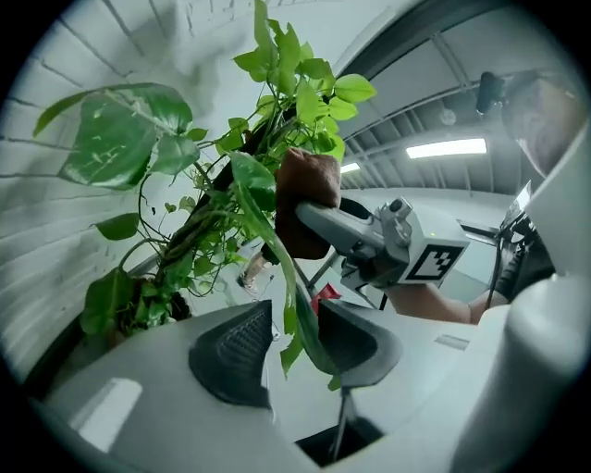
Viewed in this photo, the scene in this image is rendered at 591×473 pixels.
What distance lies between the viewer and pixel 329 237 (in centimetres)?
14.3

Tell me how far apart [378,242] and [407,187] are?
368.7 cm

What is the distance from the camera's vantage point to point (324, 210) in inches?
5.35

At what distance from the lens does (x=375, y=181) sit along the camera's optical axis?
3290 millimetres

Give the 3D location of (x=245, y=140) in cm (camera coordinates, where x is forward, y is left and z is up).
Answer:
(40.2, 16.9, 32.5)

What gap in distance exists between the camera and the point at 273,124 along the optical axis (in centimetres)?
35.2

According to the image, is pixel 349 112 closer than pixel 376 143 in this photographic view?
Yes

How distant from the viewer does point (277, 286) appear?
244.5cm

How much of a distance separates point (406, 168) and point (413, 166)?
0.636 feet

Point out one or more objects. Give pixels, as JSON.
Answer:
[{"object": "hanging leaf", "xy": [269, 230]}]

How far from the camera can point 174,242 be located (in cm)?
36.4

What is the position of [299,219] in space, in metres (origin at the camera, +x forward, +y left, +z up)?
(0.152, -0.004, 0.018)

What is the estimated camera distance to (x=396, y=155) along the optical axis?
85.00 inches

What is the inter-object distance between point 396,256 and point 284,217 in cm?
12.2

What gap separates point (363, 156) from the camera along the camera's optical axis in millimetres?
2807

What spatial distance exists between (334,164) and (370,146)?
335.3 cm

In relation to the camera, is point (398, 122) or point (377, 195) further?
point (377, 195)

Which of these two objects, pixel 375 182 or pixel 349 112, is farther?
pixel 375 182
